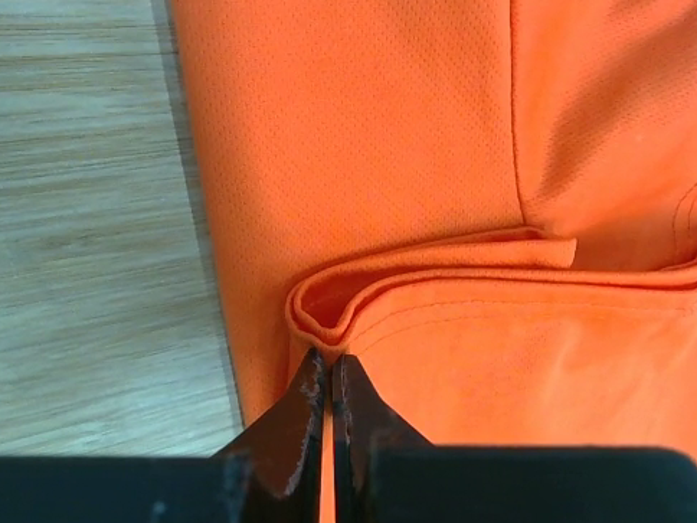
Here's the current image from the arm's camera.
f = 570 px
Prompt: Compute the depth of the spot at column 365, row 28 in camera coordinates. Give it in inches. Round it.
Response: about 6 inches

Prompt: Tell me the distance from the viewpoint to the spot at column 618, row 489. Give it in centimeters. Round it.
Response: about 3 centimeters

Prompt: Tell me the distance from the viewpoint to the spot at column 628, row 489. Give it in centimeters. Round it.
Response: about 3 centimeters

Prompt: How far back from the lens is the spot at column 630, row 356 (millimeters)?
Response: about 210 millimeters

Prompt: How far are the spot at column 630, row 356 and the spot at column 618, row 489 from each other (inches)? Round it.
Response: about 8 inches

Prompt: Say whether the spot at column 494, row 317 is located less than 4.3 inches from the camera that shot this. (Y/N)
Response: N

